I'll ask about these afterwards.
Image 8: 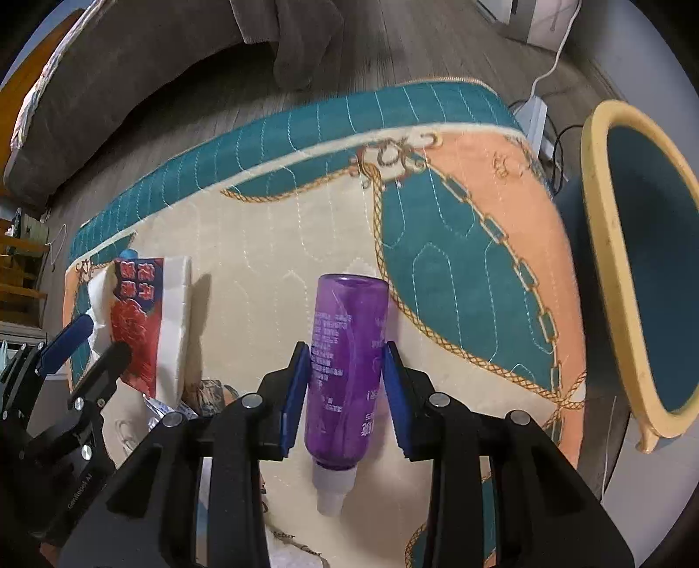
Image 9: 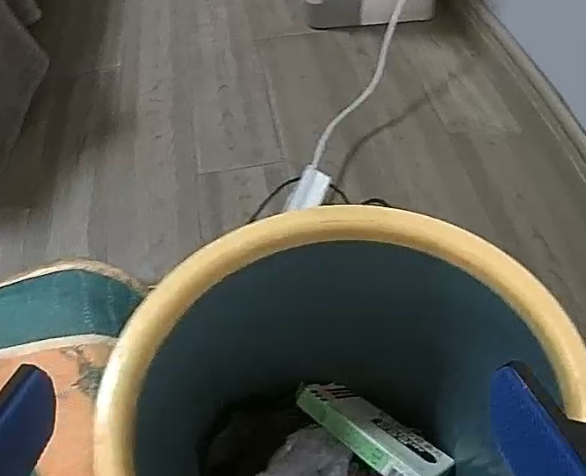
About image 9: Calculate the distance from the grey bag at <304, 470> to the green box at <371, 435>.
6 centimetres
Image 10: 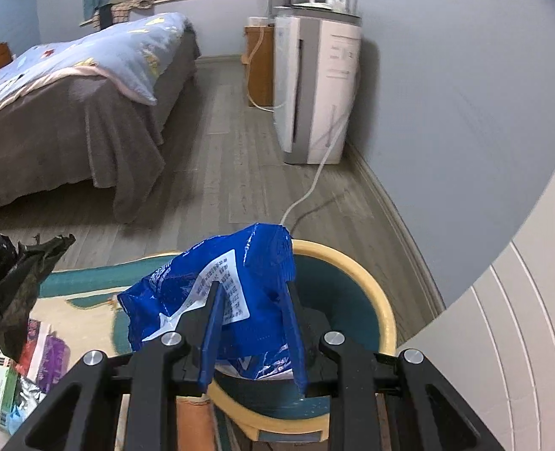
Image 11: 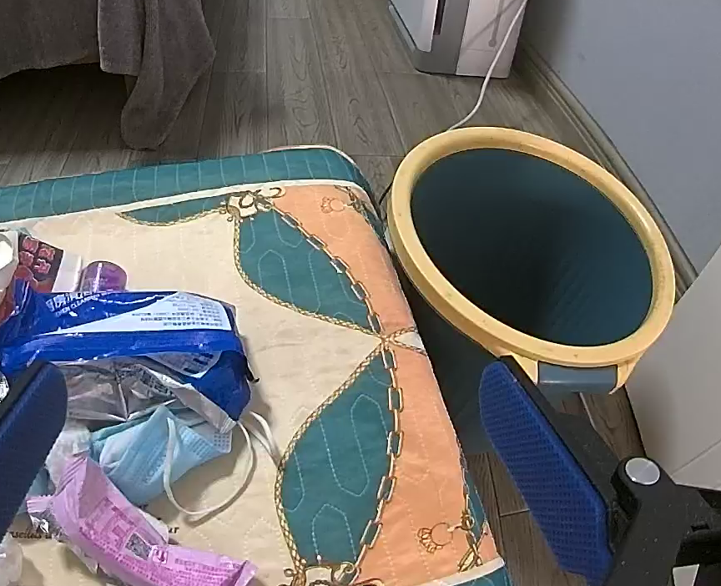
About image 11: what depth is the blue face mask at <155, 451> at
25 centimetres
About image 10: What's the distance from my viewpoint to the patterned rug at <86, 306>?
29 centimetres
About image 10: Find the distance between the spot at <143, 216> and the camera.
75 centimetres
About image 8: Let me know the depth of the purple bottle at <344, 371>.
10 centimetres
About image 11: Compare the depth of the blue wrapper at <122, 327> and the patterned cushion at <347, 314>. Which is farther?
The patterned cushion
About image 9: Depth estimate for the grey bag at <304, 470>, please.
39 centimetres
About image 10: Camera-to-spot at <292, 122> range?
87 centimetres
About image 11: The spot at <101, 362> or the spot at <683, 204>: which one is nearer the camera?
The spot at <101, 362>
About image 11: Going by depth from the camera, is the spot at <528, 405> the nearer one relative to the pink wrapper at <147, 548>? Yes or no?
Yes
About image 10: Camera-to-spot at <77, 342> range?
26 centimetres
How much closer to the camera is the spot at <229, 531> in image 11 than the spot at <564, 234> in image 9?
36 centimetres
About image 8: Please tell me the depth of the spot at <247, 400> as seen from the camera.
7 centimetres
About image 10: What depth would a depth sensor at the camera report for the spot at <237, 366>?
11 centimetres
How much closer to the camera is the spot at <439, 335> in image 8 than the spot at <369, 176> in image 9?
57 centimetres
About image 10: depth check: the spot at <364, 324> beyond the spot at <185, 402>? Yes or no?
Yes
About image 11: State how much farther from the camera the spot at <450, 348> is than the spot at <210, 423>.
10 centimetres
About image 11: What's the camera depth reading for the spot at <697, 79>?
59 centimetres
